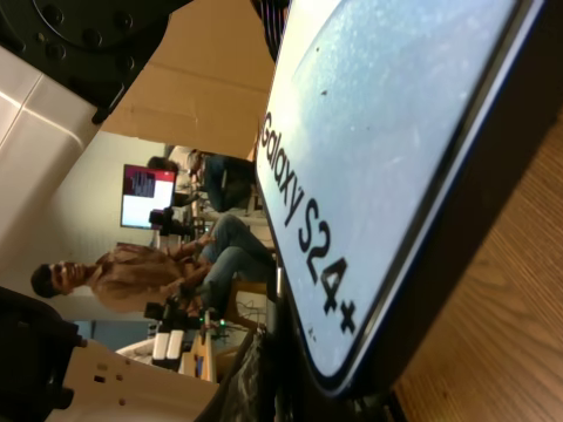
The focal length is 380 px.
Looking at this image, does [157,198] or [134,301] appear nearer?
[134,301]

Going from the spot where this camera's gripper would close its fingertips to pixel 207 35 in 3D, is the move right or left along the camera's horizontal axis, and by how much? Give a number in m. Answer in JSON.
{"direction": "left", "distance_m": 0.135}

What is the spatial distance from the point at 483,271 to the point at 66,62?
35.2 cm

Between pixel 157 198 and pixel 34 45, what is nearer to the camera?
pixel 34 45

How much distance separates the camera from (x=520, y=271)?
310 millimetres

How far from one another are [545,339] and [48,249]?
12.919 feet

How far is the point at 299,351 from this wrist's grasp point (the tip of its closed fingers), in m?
0.021

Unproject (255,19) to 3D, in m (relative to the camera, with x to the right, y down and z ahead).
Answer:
(-0.047, -0.345, 0.680)

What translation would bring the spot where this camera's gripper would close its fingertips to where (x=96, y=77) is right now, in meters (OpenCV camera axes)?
(-0.076, -0.088, 0.058)

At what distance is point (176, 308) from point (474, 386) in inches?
63.08

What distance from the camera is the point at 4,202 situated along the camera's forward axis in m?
0.180

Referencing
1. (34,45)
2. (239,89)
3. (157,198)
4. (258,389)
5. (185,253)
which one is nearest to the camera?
(258,389)

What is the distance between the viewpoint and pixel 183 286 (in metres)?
1.816

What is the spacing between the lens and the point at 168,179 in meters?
2.784

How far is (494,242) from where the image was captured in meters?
0.337

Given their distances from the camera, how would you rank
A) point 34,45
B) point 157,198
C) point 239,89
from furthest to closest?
point 157,198 → point 239,89 → point 34,45

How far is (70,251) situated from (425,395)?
372.5 cm

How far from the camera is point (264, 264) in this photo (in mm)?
2061

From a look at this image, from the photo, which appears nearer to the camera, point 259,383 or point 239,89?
point 259,383

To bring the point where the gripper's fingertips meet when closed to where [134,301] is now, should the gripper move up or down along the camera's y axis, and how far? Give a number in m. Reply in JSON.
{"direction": "down", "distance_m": 0.435}

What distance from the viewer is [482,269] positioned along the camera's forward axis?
34.6 cm

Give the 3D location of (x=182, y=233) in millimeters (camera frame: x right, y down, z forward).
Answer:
(-649, 150, 2517)

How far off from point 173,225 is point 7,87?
2477mm

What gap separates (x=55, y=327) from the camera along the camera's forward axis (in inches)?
11.86

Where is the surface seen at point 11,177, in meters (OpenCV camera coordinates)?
(-0.123, -0.015, 0.174)

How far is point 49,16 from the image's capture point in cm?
14.1

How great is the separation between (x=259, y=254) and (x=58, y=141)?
1.907 m
